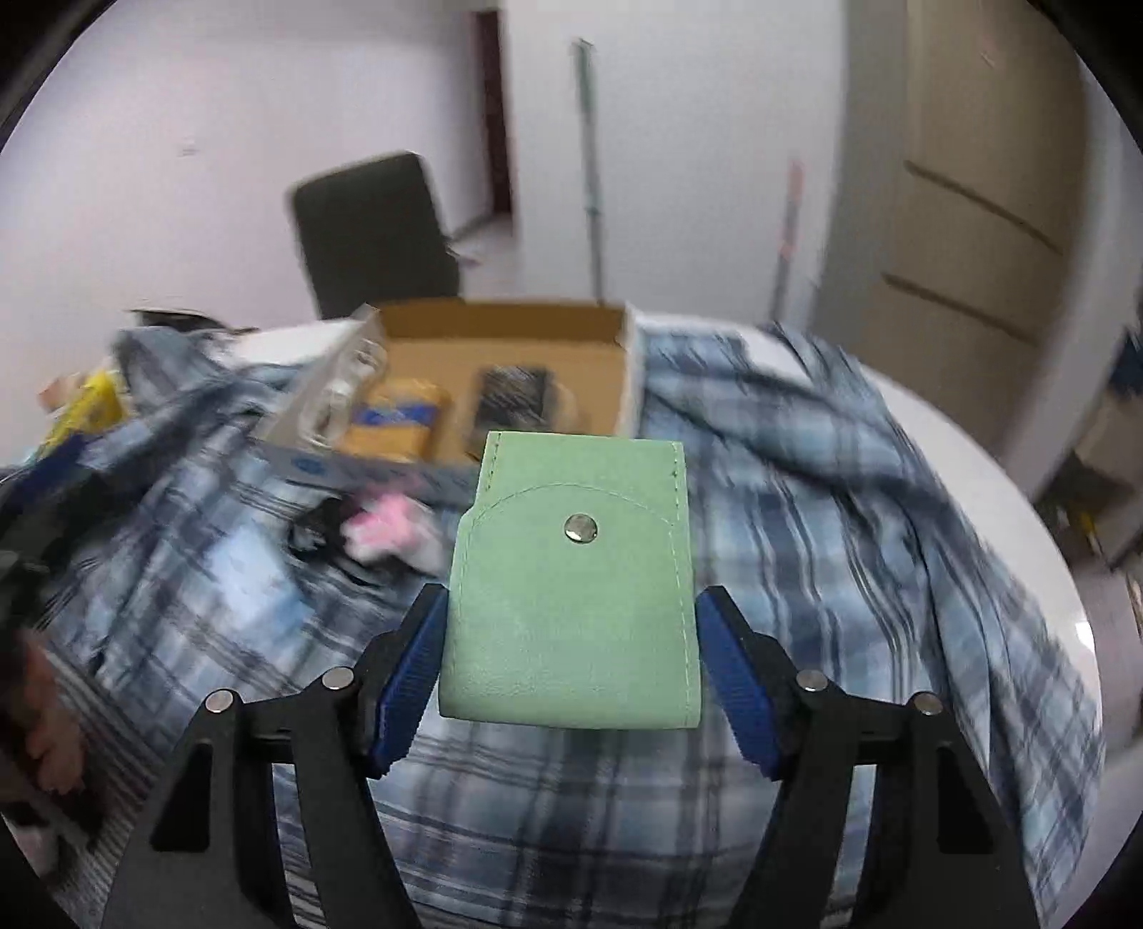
the green snap pouch width (centimeters): 6.9
distance camera to the blue plaid cloth (centimeters): 23.0
